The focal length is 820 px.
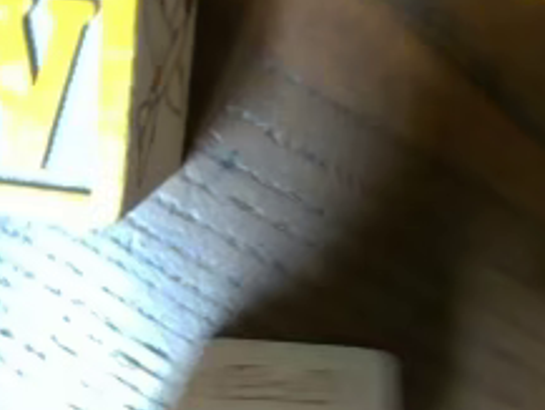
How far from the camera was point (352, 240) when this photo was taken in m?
0.12

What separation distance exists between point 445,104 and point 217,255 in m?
0.04

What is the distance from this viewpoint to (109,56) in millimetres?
86

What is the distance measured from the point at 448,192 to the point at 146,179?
0.144 feet

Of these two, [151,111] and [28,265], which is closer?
[151,111]

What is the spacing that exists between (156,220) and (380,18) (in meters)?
0.04

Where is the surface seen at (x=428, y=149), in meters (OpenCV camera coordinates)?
(0.022, -0.008, 0.115)

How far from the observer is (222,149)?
11.8 cm

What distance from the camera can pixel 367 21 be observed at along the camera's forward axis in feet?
0.37

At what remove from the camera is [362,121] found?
0.12 meters

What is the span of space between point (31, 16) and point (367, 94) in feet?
0.16

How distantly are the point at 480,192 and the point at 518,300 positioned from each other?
17 millimetres

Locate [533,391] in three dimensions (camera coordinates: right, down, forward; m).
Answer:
(0.040, 0.028, 0.121)

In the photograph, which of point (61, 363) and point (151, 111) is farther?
point (61, 363)

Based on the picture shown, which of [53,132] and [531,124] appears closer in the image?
[53,132]

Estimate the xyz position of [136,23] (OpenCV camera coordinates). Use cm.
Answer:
(-1.4, -1.9, 8.6)

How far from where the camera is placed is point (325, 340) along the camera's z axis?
0.12 metres

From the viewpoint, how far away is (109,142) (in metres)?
0.09

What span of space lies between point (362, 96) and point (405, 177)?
0.043 ft

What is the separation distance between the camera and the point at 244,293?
123 millimetres

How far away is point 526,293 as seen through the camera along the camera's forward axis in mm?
118
